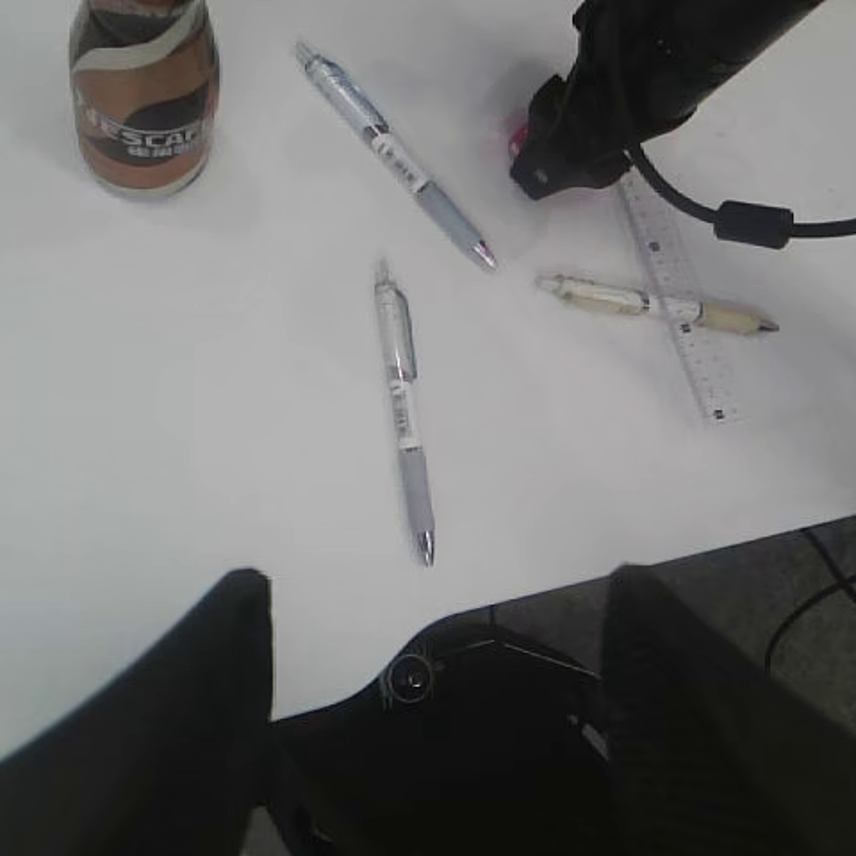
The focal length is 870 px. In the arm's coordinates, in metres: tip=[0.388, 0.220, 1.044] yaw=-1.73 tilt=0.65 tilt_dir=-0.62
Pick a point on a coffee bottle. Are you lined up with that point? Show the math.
Coffee bottle: pixel (143, 54)
Spot straight below the gripper: (223, 593)
Offset right in the image: about -0.048 m
Offset up in the image: about 0.186 m
Image right, in the arm's axes = (cos(yaw), sin(yaw)) = (cos(-1.73), sin(-1.73)) = (-0.159, -0.987)
Image up, in the arm's axes = (-sin(yaw), cos(yaw)) = (0.987, -0.159)
Move = offset right * image right + offset up * image up = -0.048 * (-0.159, -0.987) + 0.186 * (0.987, -0.159) = (0.191, 0.018) m
New position = tip + move = (0.388, 0.220) + (0.191, 0.018) = (0.579, 0.238) m
Length of the move = sqrt(0.191^2 + 0.018^2) = 0.192 m
Lined up (within 0.02 m)? 0.192 >= 0.02, so no
